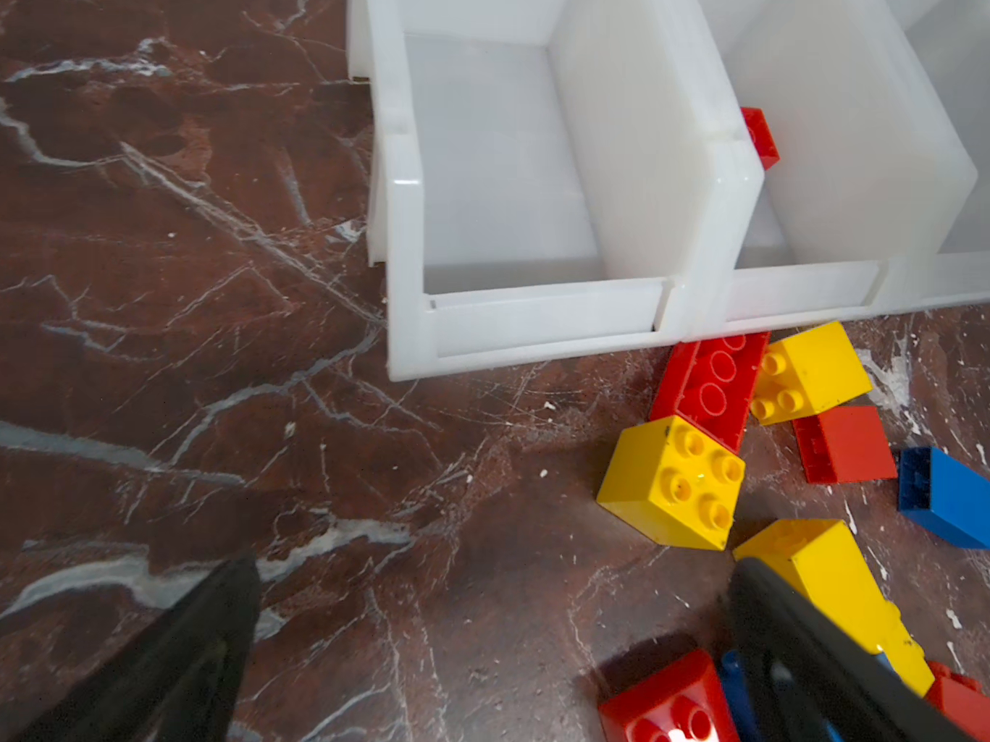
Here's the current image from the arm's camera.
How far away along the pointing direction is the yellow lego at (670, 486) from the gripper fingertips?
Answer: 5.8 cm
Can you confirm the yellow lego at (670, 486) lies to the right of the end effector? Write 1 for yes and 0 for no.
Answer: 1
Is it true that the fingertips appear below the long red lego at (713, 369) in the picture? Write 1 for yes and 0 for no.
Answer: 1
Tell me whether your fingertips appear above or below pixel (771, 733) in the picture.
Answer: Above
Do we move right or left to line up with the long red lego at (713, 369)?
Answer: Right
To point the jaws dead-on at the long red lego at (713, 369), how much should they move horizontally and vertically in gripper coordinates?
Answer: 9.6 cm to the right, 2.8 cm down
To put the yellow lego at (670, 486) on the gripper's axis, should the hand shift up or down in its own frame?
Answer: Down
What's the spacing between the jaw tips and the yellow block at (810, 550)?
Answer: 15.2 cm
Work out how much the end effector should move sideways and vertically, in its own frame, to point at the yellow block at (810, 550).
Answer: 12.0 cm to the right, 7.0 cm down
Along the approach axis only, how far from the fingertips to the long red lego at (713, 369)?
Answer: 11.3 cm
